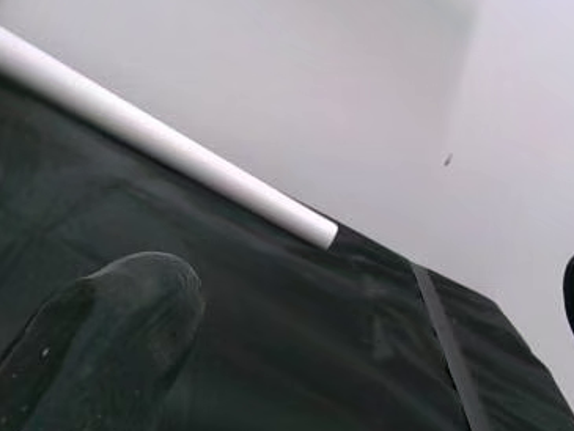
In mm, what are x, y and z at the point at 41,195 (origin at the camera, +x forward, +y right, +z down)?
(391, -147, -12)

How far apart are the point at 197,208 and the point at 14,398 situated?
45.6cm

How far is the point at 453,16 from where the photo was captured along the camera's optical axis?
579mm

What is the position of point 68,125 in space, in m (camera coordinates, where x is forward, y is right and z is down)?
(0.530, -0.178, -0.074)

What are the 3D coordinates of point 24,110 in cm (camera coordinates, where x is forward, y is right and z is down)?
(50.9, -20.4, -8.2)

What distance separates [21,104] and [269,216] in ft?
0.714

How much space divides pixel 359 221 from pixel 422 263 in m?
0.080

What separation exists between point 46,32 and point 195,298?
0.571m

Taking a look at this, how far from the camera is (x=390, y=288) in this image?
57.3 centimetres

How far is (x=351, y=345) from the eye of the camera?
42.8 cm

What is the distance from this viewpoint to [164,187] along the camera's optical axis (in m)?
0.517

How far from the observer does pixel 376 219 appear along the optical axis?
2.106 feet

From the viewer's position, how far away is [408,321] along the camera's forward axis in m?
0.526

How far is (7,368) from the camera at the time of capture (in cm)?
6.5

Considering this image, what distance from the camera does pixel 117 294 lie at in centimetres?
7.9

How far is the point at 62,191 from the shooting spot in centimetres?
41.3
